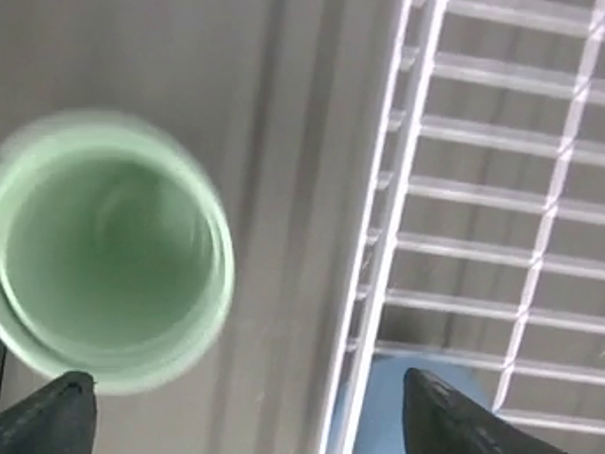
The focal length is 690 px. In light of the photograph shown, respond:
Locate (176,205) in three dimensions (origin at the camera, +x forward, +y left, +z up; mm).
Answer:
(349, 64, 11)

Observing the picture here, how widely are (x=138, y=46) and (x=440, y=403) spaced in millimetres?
264

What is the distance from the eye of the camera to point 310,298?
1.206ft

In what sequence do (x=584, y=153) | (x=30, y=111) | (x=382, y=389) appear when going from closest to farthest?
(x=382, y=389) → (x=30, y=111) → (x=584, y=153)

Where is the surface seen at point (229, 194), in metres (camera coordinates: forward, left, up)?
(0.352, 0.038, 0.016)

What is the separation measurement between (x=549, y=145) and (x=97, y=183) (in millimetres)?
230

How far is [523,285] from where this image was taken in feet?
1.25

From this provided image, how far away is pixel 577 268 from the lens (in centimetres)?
38.2

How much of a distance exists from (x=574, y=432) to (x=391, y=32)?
0.25 metres

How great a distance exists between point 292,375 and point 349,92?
0.15m

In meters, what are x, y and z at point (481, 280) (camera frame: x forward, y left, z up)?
(0.377, -0.095, -0.030)

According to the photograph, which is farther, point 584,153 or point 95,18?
point 584,153

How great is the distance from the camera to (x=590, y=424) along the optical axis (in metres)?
0.40

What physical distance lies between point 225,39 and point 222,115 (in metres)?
0.04

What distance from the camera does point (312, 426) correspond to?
0.38 metres

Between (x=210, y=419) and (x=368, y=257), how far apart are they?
12.5 cm

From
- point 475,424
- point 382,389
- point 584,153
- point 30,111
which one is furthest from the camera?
point 584,153

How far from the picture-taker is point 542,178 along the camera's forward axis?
371mm

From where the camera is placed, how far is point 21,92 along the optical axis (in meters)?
0.33

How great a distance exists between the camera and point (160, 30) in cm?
33.4

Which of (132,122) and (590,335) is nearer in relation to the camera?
(132,122)

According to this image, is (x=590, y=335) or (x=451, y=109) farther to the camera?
(x=590, y=335)

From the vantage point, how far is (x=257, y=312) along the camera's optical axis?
0.36 m
